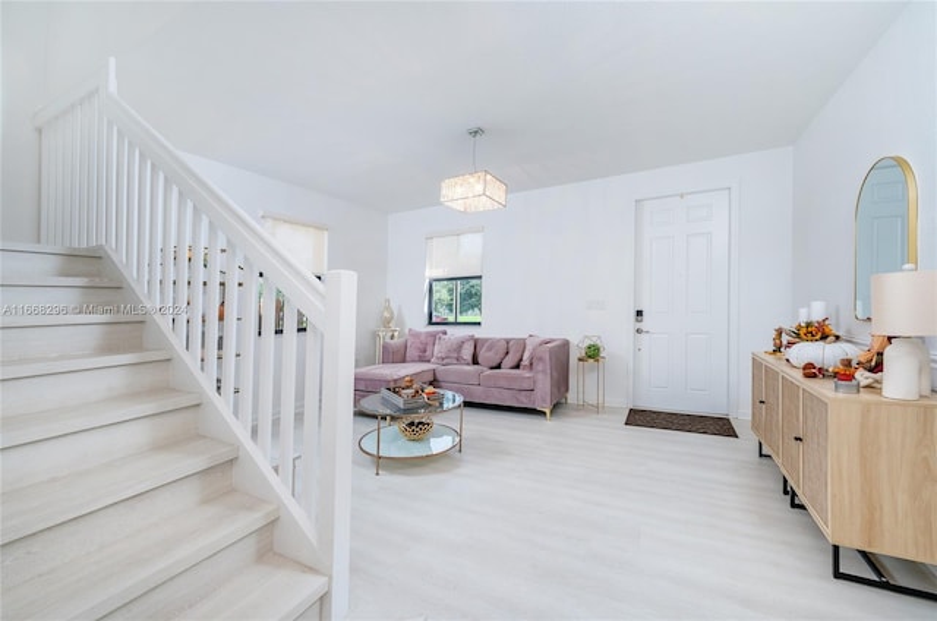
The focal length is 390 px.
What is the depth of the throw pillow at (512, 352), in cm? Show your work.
Endpoints: (520, 338), (508, 369)
Real size ≈ 39.1 cm
Size in the image = √((520 − 508)² + (369 − 338)²) = 33 px
Distance from the camera = focal length × real size ÷ size in the image = 390 × 39.1 ÷ 33 = 462.1 cm
